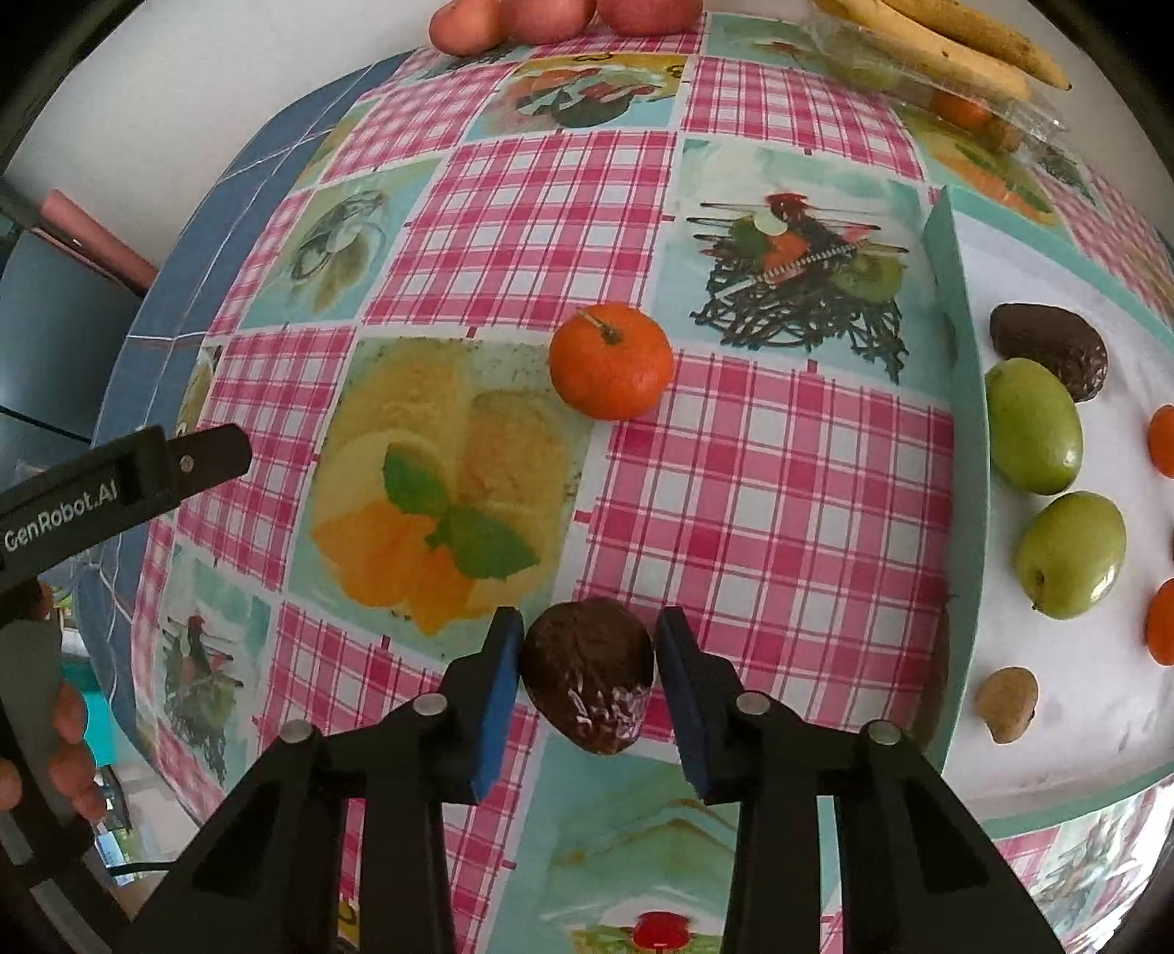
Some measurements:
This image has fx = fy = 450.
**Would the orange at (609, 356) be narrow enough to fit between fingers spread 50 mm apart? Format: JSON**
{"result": true}

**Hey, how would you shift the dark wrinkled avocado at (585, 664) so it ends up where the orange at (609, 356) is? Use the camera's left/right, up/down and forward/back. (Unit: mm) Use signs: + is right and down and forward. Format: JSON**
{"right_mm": 7, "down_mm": -79, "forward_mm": 15}

